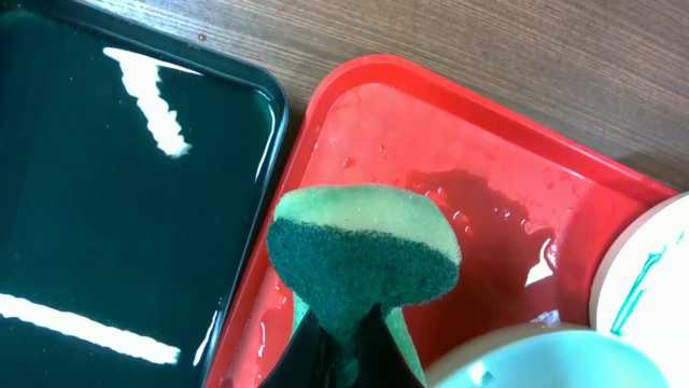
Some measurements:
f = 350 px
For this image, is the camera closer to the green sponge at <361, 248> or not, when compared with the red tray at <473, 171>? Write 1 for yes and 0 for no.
1

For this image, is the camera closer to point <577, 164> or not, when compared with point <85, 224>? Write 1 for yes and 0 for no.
0

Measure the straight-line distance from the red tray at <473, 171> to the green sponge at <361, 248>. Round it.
0.20 metres.

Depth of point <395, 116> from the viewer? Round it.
0.24 metres.

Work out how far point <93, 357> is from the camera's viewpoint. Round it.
0.23 metres.

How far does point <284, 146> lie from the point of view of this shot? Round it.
0.23 metres.

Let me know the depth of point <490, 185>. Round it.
0.26 metres.

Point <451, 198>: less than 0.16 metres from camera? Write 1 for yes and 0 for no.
0

